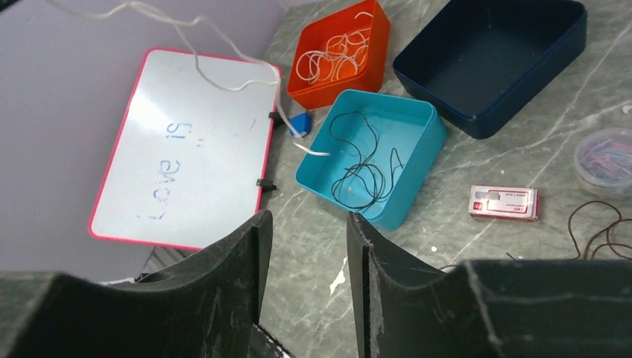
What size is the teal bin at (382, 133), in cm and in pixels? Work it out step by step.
True span ≈ 19.2 cm
Edges: (343, 208), (402, 97)
Span in pixels = √((402 - 343)² + (208 - 97)²) = 126 px
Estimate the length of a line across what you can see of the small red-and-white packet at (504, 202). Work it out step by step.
True span ≈ 3.8 cm
Edges: (503, 219), (505, 187)
Span in pixels = √((505 - 503)² + (219 - 187)²) = 32 px
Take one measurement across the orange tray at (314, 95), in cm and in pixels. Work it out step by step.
True span ≈ 19.7 cm
Edges: (292, 68), (388, 40)
Span in pixels = √((388 - 292)² + (68 - 40)²) = 100 px
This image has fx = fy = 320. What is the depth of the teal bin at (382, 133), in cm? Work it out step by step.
Depth = focal length × true span / span in pixels = 320 × 19.2 / 126 = 48.8 cm
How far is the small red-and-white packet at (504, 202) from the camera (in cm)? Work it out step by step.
Depth = focal length × true span / span in pixels = 320 × 3.8 / 32 = 38.0 cm
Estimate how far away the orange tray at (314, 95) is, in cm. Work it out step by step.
Depth = focal length × true span / span in pixels = 320 × 19.7 / 100 = 63.0 cm
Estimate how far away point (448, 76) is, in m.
0.51
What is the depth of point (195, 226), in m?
0.60
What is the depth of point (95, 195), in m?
0.69
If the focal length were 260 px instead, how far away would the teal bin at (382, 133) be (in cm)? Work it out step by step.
Depth = focal length × true span / span in pixels = 260 × 19.2 / 126 = 39.6 cm
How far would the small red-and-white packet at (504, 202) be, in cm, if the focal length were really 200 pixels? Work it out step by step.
Depth = focal length × true span / span in pixels = 200 × 3.8 / 32 = 23.8 cm
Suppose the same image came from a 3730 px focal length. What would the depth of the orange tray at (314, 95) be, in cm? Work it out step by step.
Depth = focal length × true span / span in pixels = 3730 × 19.7 / 100 = 734.8 cm
